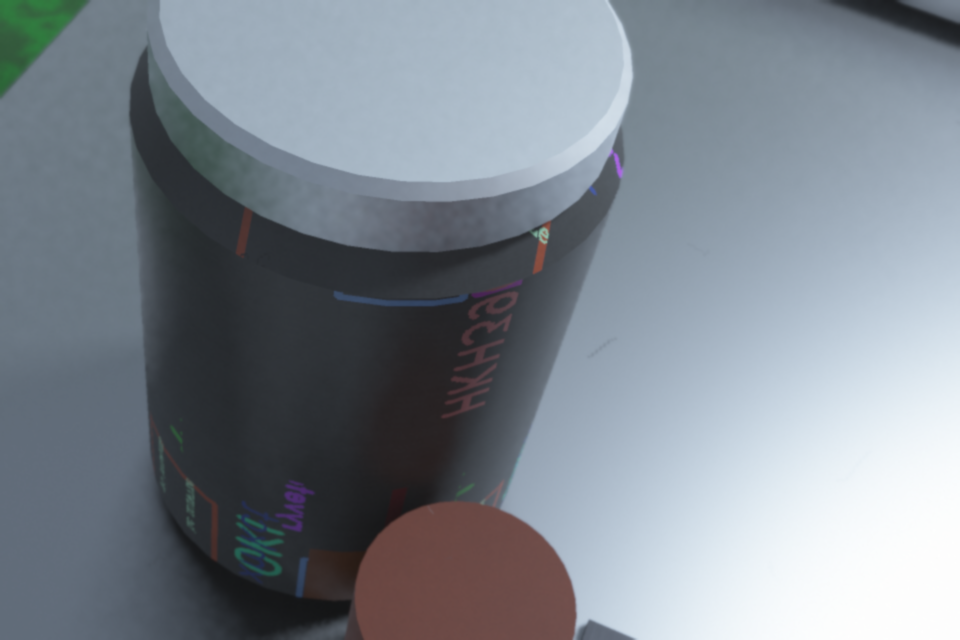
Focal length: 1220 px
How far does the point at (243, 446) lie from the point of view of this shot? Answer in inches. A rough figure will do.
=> around 9 in
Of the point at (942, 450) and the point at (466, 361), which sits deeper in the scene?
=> the point at (942, 450)
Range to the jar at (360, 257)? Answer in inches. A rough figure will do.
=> around 7 in
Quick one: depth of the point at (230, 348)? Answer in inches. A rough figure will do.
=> around 8 in
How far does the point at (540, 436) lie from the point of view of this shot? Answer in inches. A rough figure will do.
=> around 12 in
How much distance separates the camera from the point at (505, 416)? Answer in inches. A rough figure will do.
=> around 9 in
